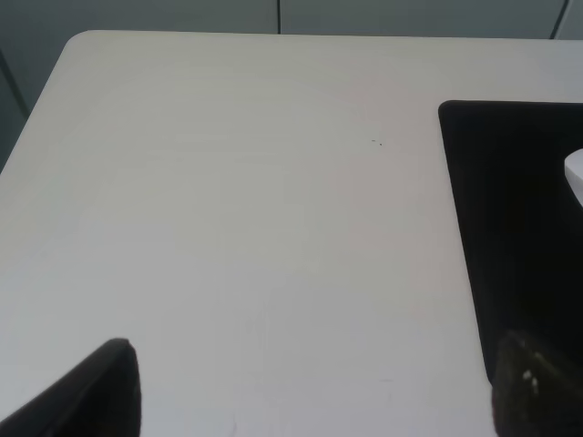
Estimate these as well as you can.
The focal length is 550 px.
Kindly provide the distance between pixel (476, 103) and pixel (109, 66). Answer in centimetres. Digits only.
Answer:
38.8
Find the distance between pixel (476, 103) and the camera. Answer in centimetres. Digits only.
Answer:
57.4
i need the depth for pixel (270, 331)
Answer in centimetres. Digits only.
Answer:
40.1
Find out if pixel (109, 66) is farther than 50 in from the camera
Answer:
no
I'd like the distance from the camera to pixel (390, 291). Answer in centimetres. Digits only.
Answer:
42.9
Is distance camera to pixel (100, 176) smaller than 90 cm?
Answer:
yes
